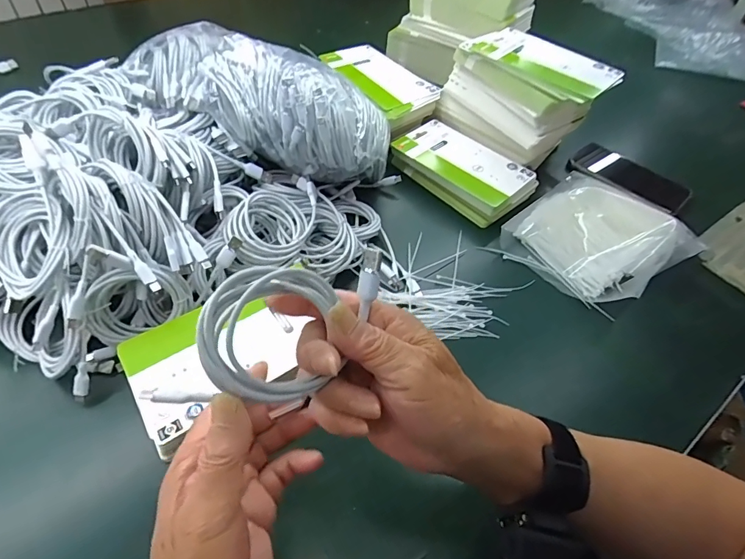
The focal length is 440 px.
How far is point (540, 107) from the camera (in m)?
0.576
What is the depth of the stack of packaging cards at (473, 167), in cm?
61.9
